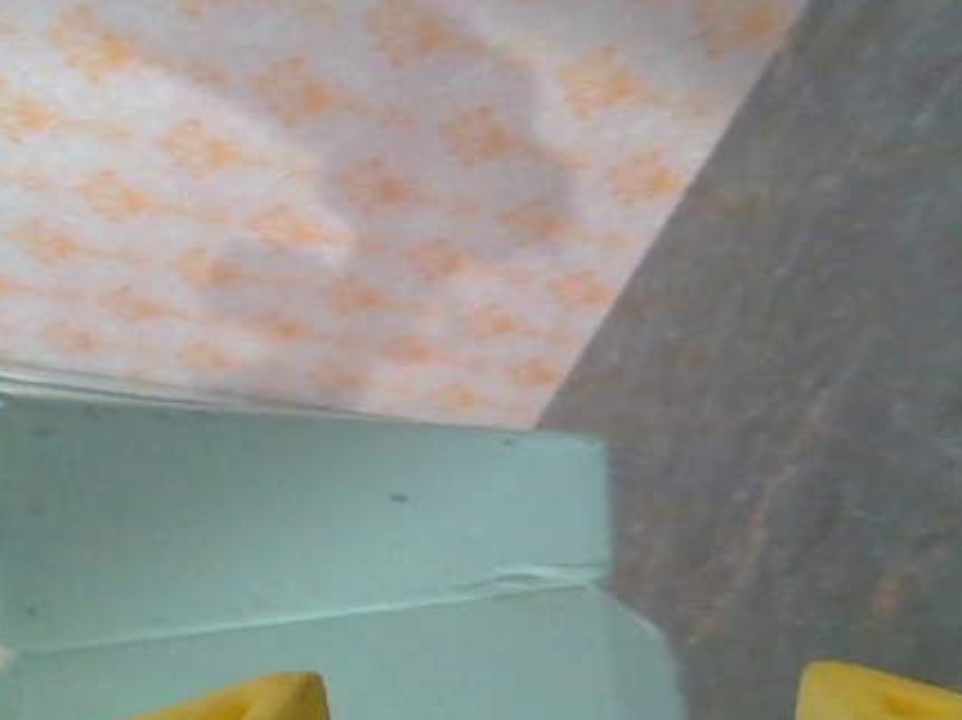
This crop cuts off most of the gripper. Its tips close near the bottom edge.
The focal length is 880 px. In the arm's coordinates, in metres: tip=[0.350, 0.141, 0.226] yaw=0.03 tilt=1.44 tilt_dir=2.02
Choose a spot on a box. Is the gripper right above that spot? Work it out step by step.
Box: pixel (280, 544)
Where the gripper would land: right of the image
Offset right in the image ≈ -0.072 m
Offset up in the image ≈ 0.050 m
Image right, in the arm's axes = (cos(yaw), sin(yaw)) = (cos(0.03), sin(0.03)) = (1.000, 0.030)
Image up, in the arm's axes = (-sin(yaw), cos(yaw)) = (-0.030, 1.000)
Move = offset right * image right + offset up * image up = -0.072 * (1.000, 0.030) + 0.050 * (-0.030, 1.000) = (-0.073, 0.048) m
New position = tip + move = (0.350, 0.141) + (-0.073, 0.048) = (0.277, 0.189) m
Distance to move = sqrt((-0.073)^2 + 0.048^2) = 0.087 m
Lined up (within 0.02 m)? 0.087 >= 0.02, so no
